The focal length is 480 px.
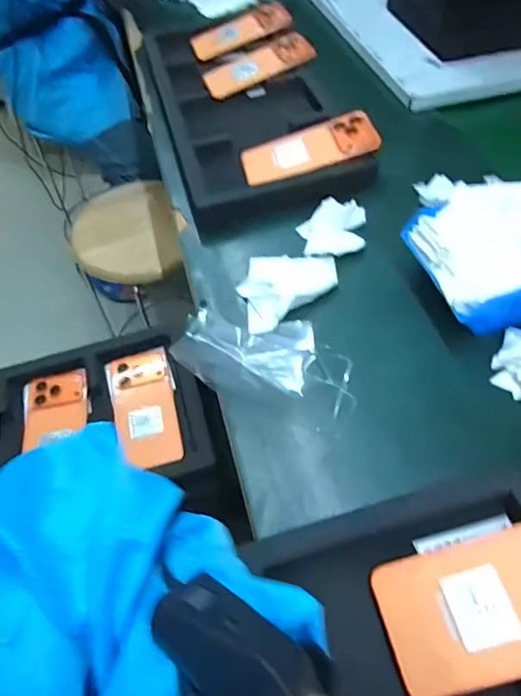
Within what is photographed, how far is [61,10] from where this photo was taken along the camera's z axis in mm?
1020

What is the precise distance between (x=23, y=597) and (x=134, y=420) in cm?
38.4

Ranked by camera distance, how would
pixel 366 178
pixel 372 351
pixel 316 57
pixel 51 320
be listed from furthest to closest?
pixel 51 320
pixel 316 57
pixel 366 178
pixel 372 351

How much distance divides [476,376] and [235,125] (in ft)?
1.462

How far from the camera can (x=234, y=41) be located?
75.1cm

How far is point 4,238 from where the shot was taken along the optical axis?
201.8 cm

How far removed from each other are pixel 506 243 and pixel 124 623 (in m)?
0.416

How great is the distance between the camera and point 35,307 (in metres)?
2.138

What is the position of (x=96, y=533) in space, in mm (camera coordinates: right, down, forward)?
(-80, 91, 236)

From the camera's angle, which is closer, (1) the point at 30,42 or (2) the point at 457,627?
(2) the point at 457,627

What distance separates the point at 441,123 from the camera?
638mm

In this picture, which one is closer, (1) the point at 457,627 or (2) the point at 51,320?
(1) the point at 457,627

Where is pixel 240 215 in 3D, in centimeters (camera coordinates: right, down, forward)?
(-2.4, -15.5, 56.5)

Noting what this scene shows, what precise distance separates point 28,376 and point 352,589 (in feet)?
1.635

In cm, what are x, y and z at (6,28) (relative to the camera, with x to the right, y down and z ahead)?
(-51.5, -64.6, 97.6)

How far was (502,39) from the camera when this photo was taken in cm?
70.6

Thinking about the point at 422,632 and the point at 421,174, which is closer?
the point at 422,632

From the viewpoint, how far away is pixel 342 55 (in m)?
0.688

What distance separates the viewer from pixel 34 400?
0.619 meters

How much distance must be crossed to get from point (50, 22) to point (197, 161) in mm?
722

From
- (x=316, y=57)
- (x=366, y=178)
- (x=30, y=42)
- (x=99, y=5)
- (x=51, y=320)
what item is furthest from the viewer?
(x=51, y=320)

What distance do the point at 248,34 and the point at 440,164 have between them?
0.400 metres

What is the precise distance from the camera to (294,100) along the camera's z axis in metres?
0.658
